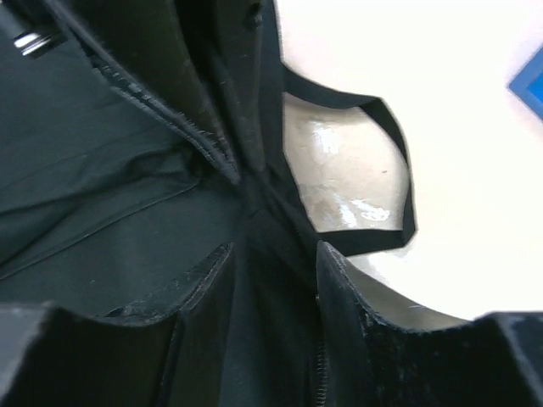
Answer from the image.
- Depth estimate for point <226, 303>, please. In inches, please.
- 4.7 inches.
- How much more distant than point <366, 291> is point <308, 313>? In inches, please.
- 2.7 inches.
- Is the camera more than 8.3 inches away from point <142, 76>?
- No.
